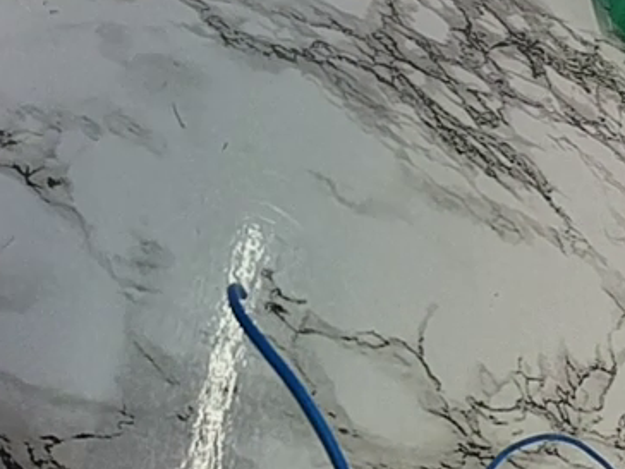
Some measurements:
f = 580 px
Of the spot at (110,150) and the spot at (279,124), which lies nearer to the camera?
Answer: the spot at (110,150)
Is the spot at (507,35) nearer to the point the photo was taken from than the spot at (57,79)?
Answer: no
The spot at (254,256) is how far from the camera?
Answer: 166 millimeters
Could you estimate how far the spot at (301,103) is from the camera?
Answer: 196 millimeters
